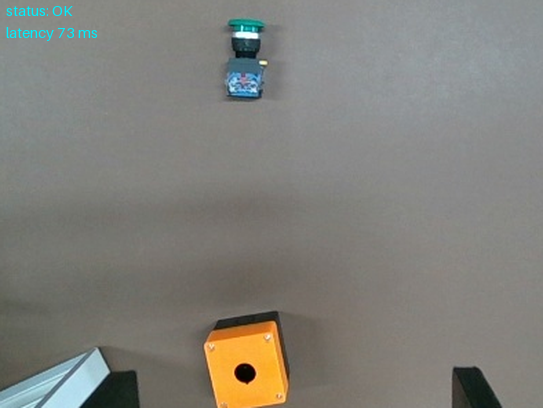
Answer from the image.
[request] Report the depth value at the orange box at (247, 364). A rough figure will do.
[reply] Roughly 572 mm
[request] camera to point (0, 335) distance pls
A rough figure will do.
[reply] Roughly 653 mm
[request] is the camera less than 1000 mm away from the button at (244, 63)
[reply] Yes
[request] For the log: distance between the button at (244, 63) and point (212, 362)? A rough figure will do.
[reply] Roughly 309 mm
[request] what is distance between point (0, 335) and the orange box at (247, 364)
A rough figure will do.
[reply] Roughly 296 mm
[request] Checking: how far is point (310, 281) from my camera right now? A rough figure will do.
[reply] Roughly 603 mm
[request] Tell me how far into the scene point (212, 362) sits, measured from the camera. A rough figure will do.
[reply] Roughly 566 mm
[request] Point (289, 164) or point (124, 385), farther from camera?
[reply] Point (289, 164)
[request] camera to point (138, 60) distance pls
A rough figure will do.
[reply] Roughly 583 mm
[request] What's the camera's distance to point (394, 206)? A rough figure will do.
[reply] Roughly 578 mm
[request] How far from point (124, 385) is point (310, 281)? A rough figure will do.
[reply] Roughly 463 mm
